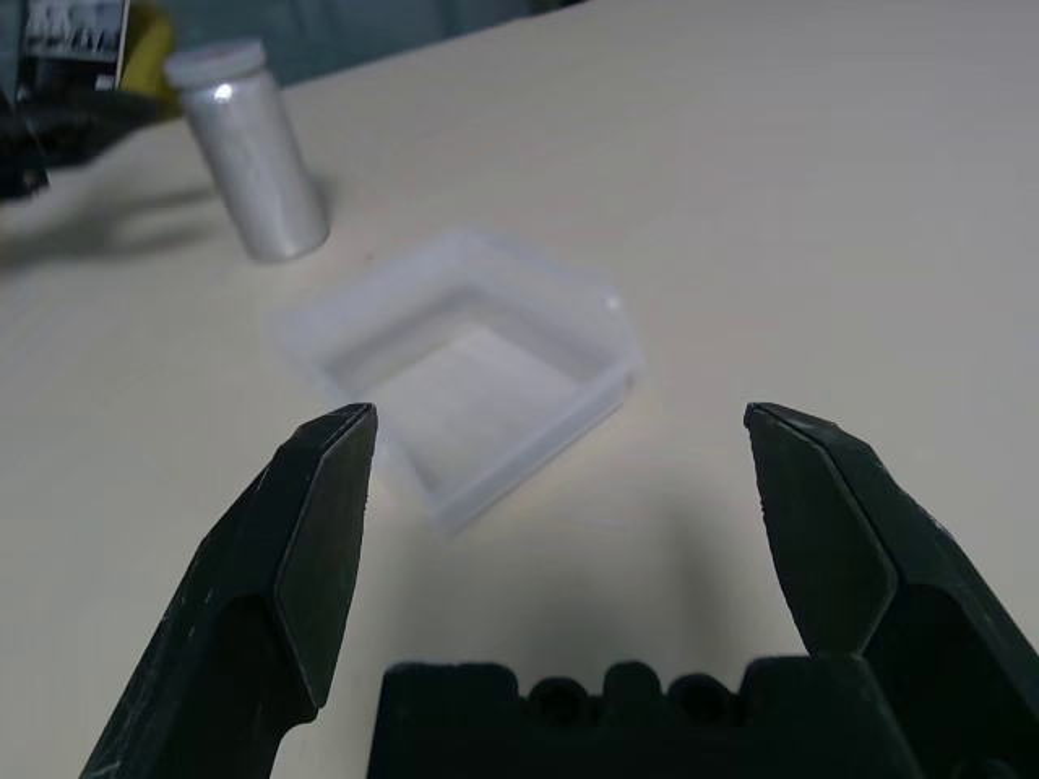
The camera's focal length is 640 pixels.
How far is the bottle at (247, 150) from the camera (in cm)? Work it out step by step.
Physical span ≈ 4.9 cm
Edges: (209, 165), (293, 133)
Span in pixels = √((293 - 209)² + (165 - 133)²) = 90 px
Distance from the camera = focal length · physical span / span in pixels = 640 · 4.9 / 90 = 34.8 cm
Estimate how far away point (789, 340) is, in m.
0.246
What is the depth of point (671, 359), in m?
0.252
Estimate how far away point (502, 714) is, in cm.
5.8
